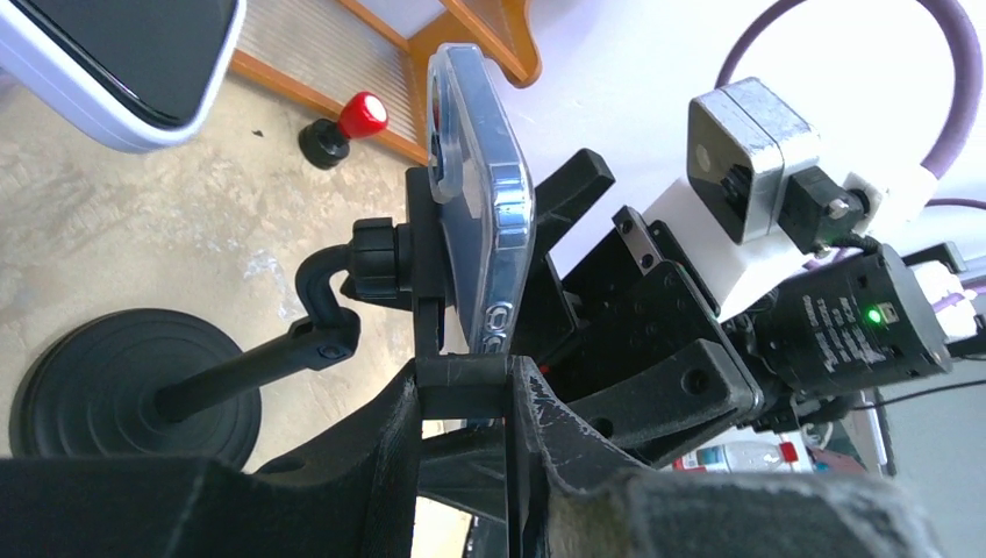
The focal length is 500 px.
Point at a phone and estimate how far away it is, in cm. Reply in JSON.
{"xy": [477, 167], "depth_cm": 11.1}
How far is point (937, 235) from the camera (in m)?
0.665
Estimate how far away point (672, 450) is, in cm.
15.3
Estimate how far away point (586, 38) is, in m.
0.599
